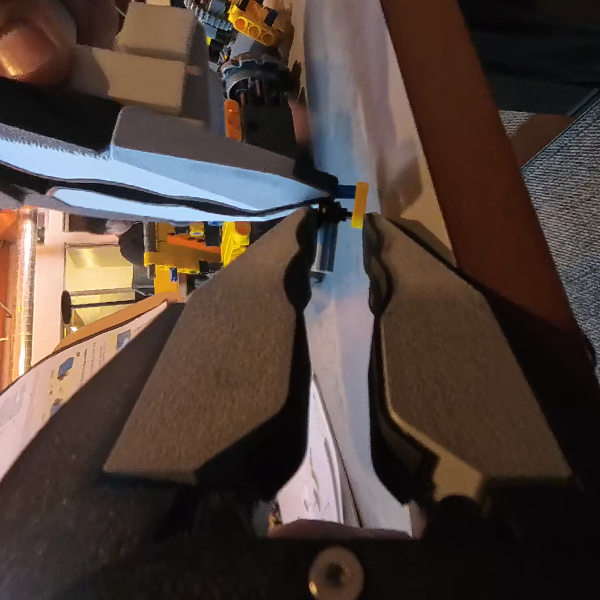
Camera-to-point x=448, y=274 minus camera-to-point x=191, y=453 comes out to 3.0cm.
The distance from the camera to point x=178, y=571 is 5.5cm.
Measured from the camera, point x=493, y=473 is 6.4cm away.
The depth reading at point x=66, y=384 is 72.9cm.
